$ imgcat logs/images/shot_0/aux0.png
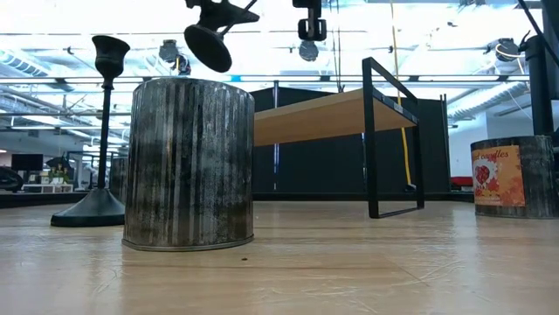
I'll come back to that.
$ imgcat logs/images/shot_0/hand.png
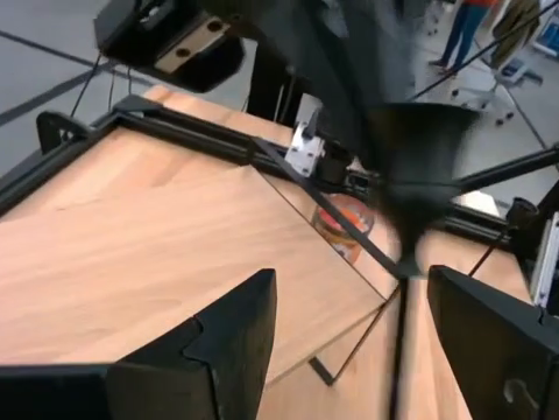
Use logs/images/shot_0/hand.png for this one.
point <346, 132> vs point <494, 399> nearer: point <494, 399>
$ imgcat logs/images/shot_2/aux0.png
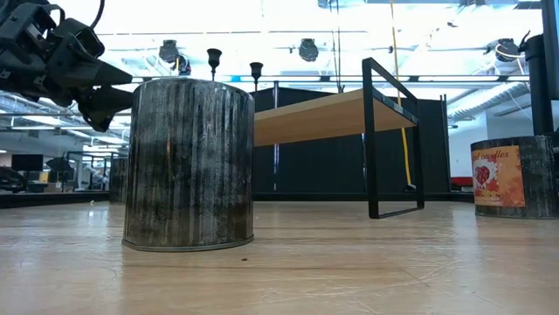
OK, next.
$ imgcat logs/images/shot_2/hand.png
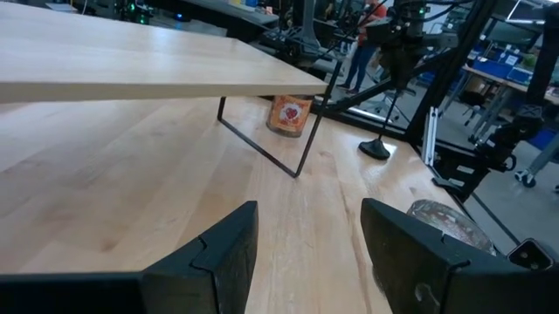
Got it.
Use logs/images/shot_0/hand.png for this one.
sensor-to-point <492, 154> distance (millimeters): 2705
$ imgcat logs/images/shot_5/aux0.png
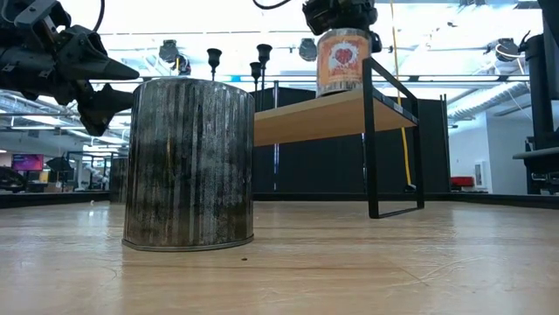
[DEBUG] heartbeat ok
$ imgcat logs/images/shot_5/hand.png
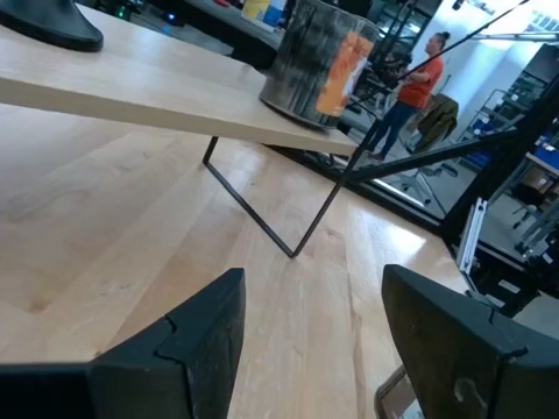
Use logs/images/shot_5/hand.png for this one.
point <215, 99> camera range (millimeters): 275
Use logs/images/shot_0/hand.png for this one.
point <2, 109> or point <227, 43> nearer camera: point <227, 43>
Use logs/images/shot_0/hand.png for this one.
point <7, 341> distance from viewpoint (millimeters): 222
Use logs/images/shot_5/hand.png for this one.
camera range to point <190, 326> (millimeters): 70
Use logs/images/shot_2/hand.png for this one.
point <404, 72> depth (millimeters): 538
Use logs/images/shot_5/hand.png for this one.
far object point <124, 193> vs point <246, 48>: point <246, 48>
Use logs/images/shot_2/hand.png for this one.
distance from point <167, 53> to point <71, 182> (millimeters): 168
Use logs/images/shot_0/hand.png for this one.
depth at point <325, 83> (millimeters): 112
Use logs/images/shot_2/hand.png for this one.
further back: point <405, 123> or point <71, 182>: point <405, 123>
